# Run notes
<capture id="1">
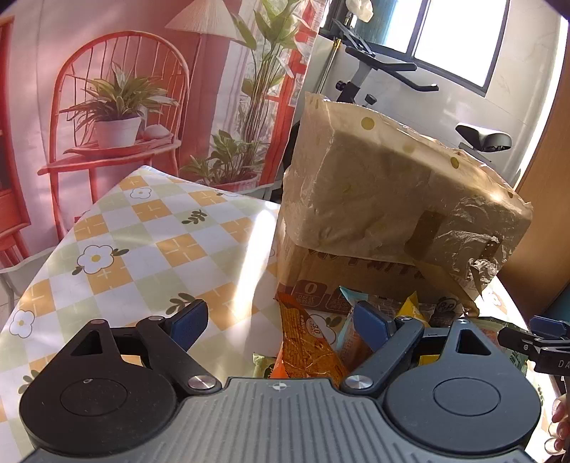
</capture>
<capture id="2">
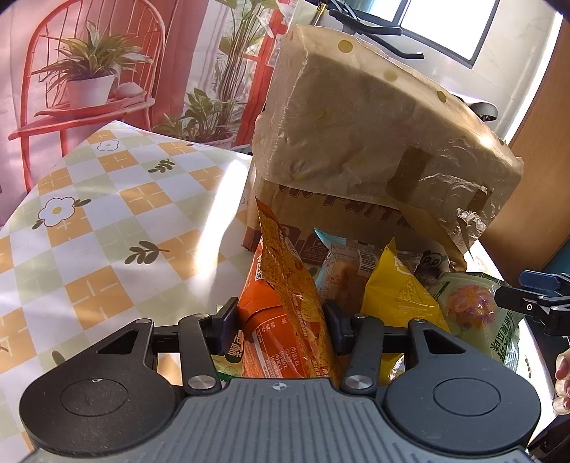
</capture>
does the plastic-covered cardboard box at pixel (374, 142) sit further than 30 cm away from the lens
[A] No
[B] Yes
[A] No
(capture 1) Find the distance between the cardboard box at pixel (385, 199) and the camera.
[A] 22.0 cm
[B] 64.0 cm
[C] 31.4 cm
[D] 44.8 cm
[A] 22.0 cm
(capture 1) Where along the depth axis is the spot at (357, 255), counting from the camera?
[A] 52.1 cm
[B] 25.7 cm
[B] 25.7 cm
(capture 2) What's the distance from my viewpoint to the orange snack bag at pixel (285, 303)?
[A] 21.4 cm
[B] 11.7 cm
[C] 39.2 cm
[B] 11.7 cm
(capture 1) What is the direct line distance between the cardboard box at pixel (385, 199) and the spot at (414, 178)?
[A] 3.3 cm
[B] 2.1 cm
[A] 3.3 cm
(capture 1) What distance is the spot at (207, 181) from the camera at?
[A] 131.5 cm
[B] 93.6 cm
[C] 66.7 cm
[B] 93.6 cm
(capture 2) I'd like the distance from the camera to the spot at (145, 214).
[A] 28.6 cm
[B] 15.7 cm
[A] 28.6 cm
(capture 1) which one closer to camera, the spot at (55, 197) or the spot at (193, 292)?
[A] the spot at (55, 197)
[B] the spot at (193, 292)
[B] the spot at (193, 292)
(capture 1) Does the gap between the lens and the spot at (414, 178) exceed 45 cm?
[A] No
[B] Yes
[A] No
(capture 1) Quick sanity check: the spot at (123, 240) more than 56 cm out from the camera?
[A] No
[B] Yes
[A] No
